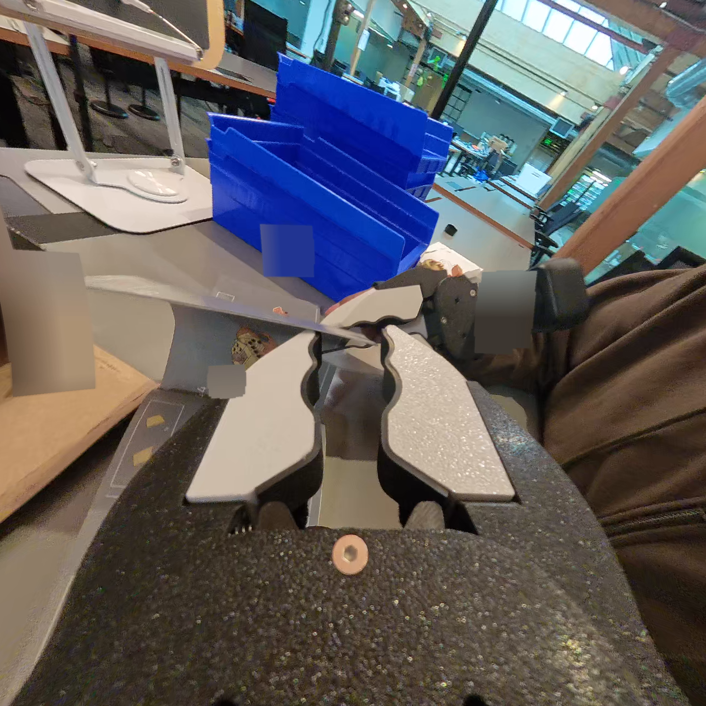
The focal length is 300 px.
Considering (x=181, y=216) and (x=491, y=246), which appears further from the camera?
(x=491, y=246)

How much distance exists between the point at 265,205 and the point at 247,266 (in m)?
0.080

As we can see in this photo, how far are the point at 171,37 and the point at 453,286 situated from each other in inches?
18.49

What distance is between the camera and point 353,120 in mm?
484

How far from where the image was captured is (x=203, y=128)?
2.896 metres

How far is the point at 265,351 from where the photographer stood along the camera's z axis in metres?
0.196

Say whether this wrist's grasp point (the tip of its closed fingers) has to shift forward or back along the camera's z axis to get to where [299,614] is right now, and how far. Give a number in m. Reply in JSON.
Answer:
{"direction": "back", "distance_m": 0.101}

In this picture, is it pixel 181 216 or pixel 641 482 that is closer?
pixel 641 482

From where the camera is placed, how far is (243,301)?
34.5 cm

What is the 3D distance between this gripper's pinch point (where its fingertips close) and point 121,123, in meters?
3.469

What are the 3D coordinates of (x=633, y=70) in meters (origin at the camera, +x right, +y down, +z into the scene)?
(4.247, -4.280, 4.487)

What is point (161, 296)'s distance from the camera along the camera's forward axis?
0.129 m

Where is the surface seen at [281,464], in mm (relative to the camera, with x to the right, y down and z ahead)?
(-17, 26, 69)

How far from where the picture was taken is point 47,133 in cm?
176.7

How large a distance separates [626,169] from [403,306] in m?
7.004

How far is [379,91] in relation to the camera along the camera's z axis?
405.9cm

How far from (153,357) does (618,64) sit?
24.715ft

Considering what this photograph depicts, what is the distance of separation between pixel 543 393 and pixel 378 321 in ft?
1.281

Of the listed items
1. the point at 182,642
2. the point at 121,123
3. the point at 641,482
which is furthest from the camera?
the point at 121,123

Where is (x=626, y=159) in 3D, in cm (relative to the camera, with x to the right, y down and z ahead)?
(446.5, -316.6, 484.4)

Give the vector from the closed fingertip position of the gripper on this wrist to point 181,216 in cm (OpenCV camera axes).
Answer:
(-23.5, -17.8, 26.2)

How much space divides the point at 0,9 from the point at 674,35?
6.820 metres

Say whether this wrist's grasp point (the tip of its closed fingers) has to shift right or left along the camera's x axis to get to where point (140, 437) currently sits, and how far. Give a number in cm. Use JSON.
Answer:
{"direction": "left", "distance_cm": 12.6}

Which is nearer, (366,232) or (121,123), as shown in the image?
(366,232)

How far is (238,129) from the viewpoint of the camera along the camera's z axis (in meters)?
0.394

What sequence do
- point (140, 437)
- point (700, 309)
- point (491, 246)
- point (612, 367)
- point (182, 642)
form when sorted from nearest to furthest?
1. point (182, 642)
2. point (140, 437)
3. point (700, 309)
4. point (612, 367)
5. point (491, 246)

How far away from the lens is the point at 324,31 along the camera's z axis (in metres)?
4.814
